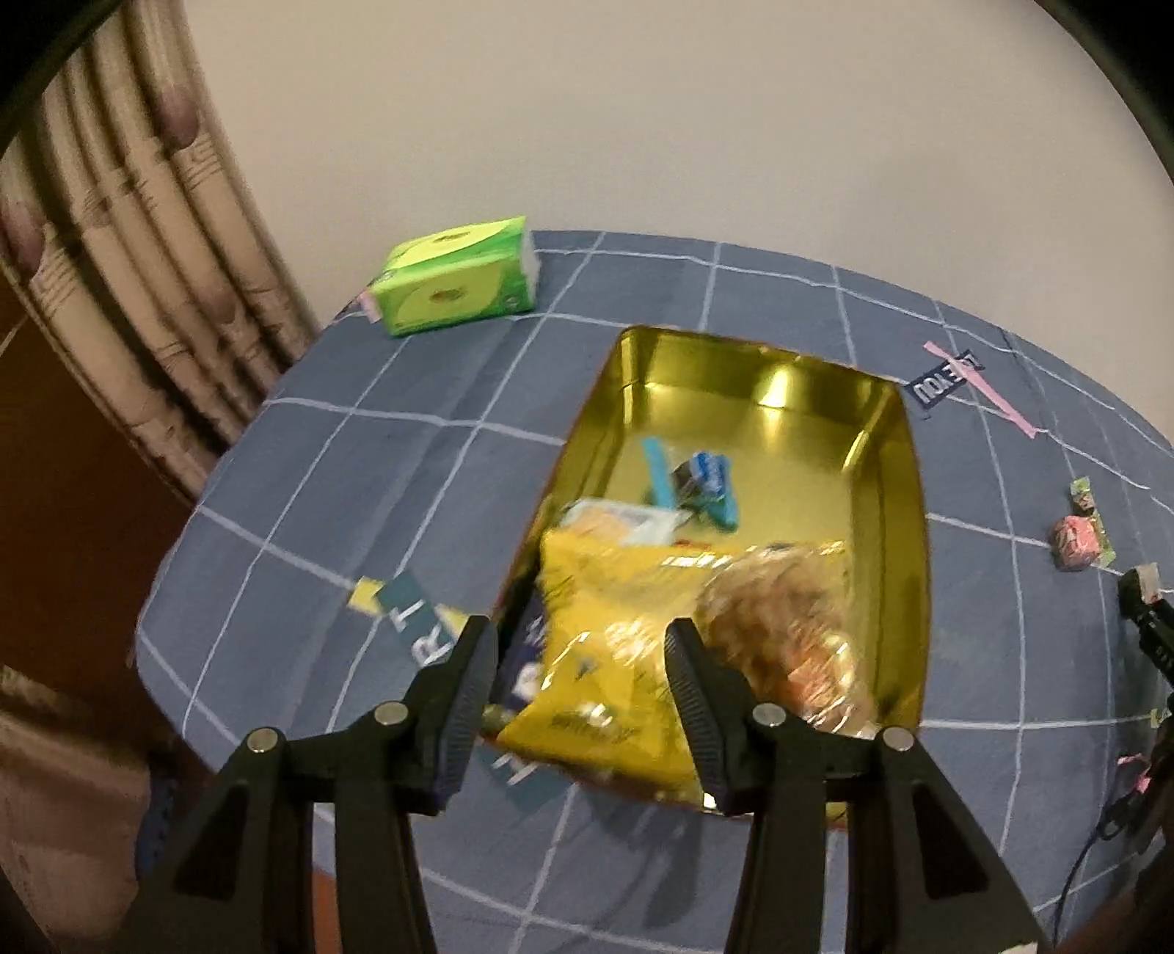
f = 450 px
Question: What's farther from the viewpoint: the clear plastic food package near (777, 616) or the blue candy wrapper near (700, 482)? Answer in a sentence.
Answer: The blue candy wrapper is the farther one.

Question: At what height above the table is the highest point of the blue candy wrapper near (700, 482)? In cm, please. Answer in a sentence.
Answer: It reaches 2.6 centimeters.

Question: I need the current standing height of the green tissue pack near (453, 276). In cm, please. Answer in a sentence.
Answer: It's 6.3 centimeters tall.

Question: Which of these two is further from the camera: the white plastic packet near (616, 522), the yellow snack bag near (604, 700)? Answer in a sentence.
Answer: The white plastic packet sits farther back.

